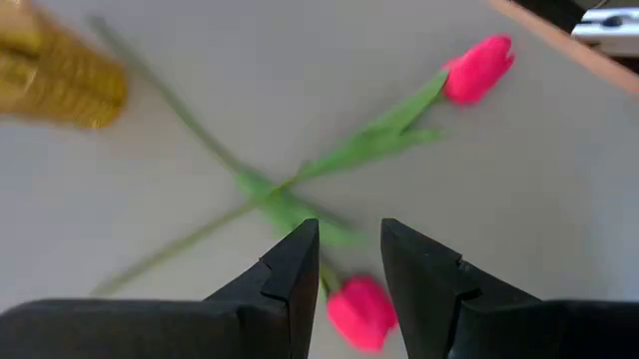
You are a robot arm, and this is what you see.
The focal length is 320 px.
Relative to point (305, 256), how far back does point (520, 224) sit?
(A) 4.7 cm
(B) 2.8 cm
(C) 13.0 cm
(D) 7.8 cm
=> C
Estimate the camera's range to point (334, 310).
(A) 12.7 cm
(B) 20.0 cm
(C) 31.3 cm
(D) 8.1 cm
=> B
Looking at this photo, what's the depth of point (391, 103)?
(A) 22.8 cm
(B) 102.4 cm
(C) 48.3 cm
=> A
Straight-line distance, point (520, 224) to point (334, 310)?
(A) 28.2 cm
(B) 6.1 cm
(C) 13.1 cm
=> C
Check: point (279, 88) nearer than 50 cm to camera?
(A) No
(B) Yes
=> B
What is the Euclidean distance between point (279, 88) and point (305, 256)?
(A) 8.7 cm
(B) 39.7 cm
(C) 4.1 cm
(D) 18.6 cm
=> D
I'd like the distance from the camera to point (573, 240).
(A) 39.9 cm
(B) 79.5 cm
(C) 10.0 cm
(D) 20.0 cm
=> D
